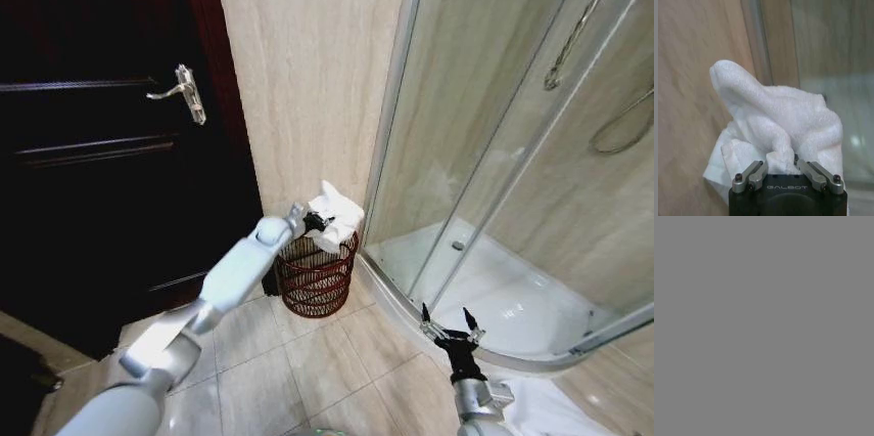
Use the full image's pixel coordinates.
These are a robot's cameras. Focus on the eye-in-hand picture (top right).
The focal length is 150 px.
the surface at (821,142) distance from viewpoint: 0.20 metres
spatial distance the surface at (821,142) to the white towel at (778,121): 0.07 metres
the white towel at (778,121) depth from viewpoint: 0.20 metres
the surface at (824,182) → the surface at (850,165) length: 0.49 metres
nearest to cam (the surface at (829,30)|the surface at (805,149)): The surface at (805,149)
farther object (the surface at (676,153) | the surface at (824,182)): The surface at (676,153)
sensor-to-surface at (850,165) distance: 0.53 metres
